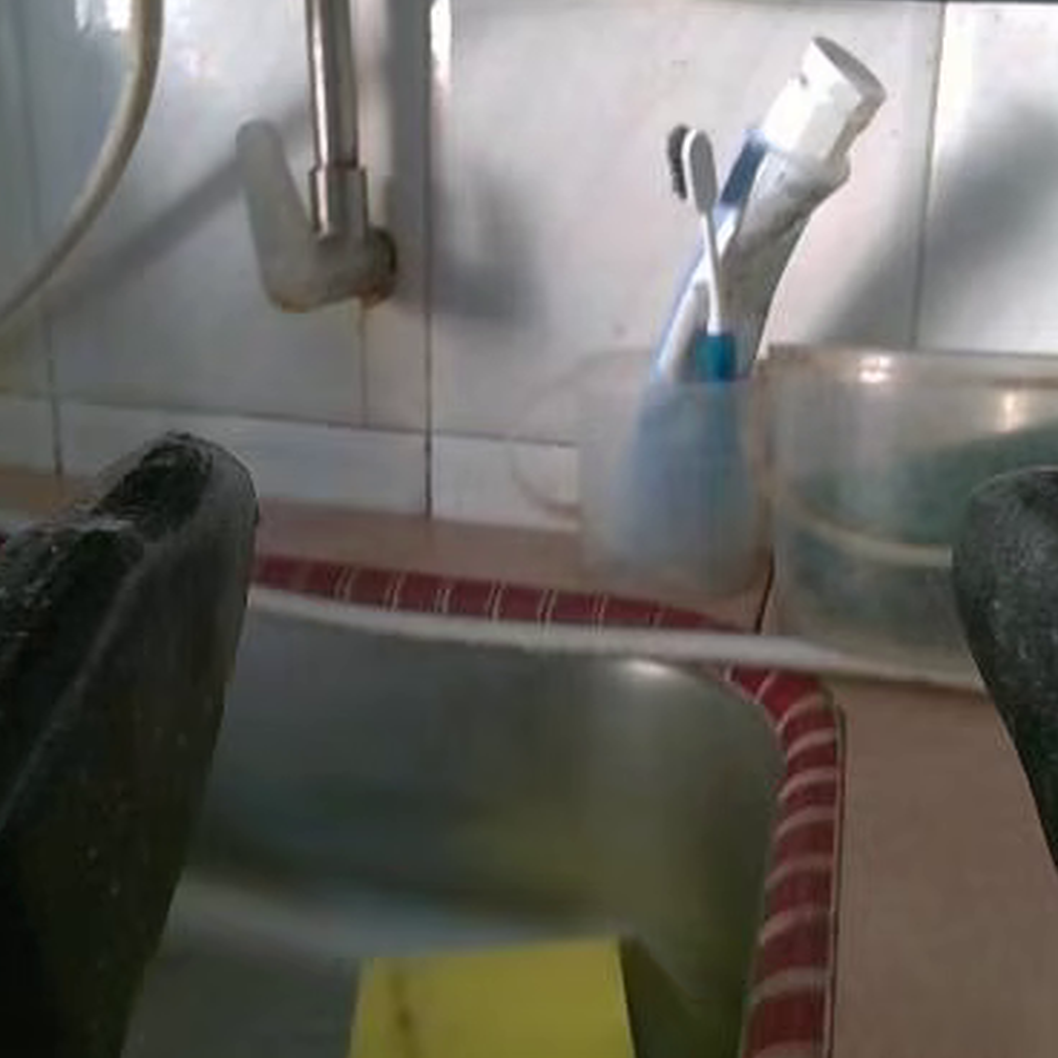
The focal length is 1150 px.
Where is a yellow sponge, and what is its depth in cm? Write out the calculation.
Location: (484, 1042)
Opposite edges: (352, 1040), (631, 1040)
Apparent span = 631 - 352 = 279 px
Real span: about 9.3 cm
Depth = focal length * real span / apparent span = 1150 * 9.3 / 279 = 38.3 cm
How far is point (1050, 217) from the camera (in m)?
0.406
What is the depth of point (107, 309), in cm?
52.3
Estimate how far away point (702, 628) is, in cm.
39.0
